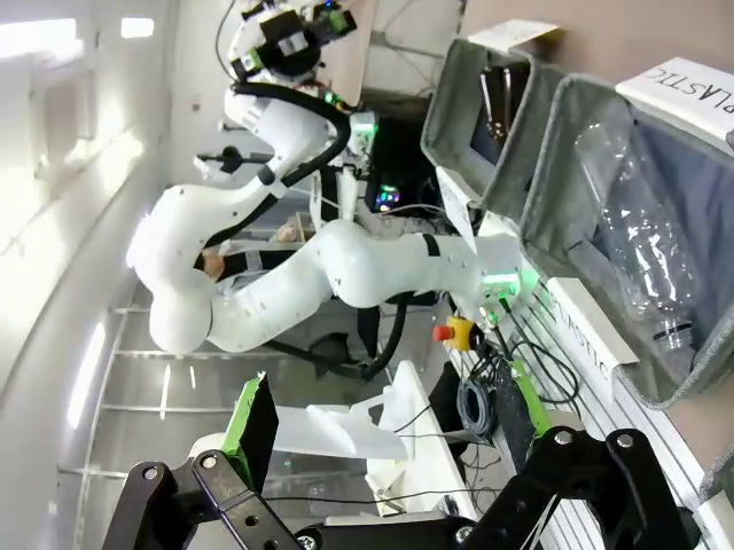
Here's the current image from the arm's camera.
Input: Find the depth of the spot at <156, 435>. Answer in mm. No need to be exact.
Output: 2579 millimetres or so.
Input: The spot at <563, 170> is how far from the camera in mm? No need to be exact.
Output: Somewhere near 439 millimetres.
Input: Estimate depth: the spot at <15, 211>. Answer in mm. No need to be exact.
Output: It's 1610 millimetres away.
Input: What is the true 3D distance from the spot at <654, 395> to the spot at <156, 435> in mm? No need to be exact.
Output: 3045 millimetres or so.
Input: Which is farther from the spot the photo was taken from, the spot at <627, 244> or the spot at <517, 314>?
Output: The spot at <517, 314> is further away.
Input: Work out how far the spot at <654, 395> is from the camera's viewpoint. Answer in mm. No need to be exact.
Output: I'd estimate 287 millimetres.
Input: Find the distance between the spot at <623, 48> and the camera. Answer in mm. No need to be exact.
Output: Its depth is about 377 millimetres.
Input: Any idea how far the spot at <517, 314> is from the spot at <563, 170> in mm? No need to be exact.
Output: Approximately 409 millimetres.
